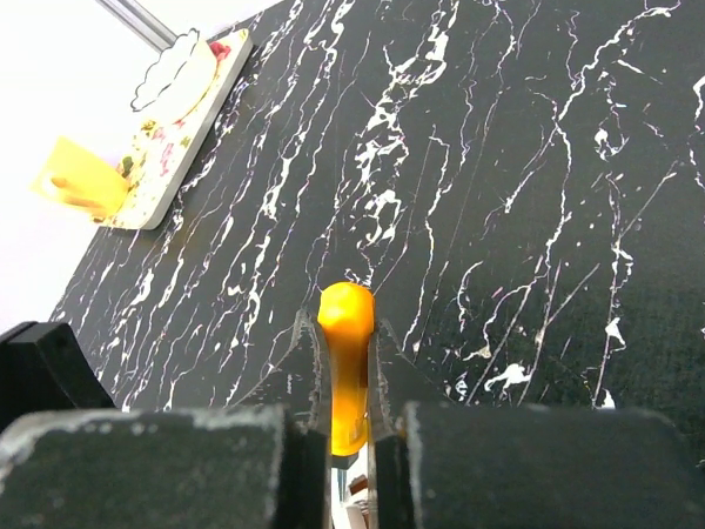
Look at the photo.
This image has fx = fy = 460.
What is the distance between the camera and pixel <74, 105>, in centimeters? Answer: It's 67.2 cm away.
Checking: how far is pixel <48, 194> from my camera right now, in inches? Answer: I'd say 21.8 in.
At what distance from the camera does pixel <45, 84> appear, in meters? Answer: I'd estimate 0.645 m.
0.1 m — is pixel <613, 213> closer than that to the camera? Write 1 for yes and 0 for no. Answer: 0
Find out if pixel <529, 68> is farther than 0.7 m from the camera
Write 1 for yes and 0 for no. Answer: 0
